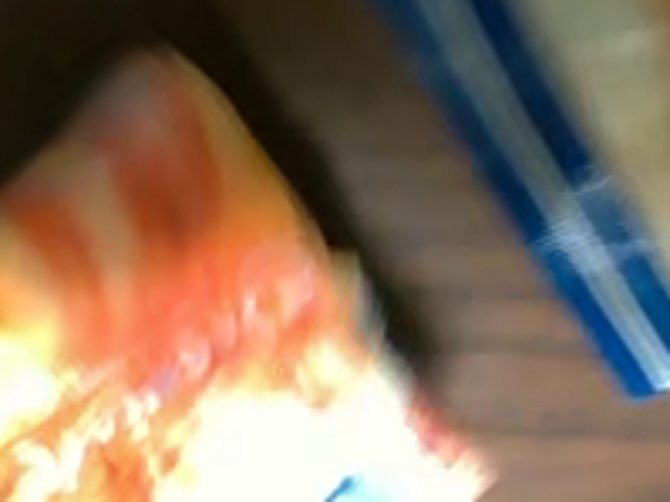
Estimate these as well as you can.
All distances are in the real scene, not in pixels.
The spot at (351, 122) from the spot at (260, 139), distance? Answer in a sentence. The segment joining the spot at (351, 122) and the spot at (260, 139) has a length of 1.3 cm.
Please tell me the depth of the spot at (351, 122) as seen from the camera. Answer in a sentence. The spot at (351, 122) appears at a camera distance of 15.9 cm.
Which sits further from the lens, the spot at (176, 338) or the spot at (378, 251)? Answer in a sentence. Given the spot at (378, 251) and the spot at (176, 338), the farther one from the lens is the spot at (378, 251).
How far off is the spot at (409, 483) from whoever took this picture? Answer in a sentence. The distance from the camera to the spot at (409, 483) is 15.0 cm.
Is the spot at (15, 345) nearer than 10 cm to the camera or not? No.
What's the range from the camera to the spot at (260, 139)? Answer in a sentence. The z-distance from the camera to the spot at (260, 139) is 15.7 cm.
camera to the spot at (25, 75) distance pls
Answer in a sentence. The estimated depth of the spot at (25, 75) from the camera is 14.7 cm.
